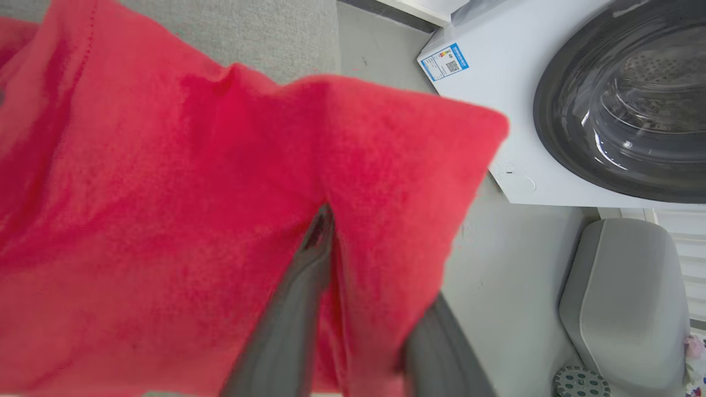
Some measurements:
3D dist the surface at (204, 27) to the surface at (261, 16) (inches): 1.5
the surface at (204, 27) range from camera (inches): 5.9
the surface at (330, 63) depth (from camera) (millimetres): 208
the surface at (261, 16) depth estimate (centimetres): 17.2
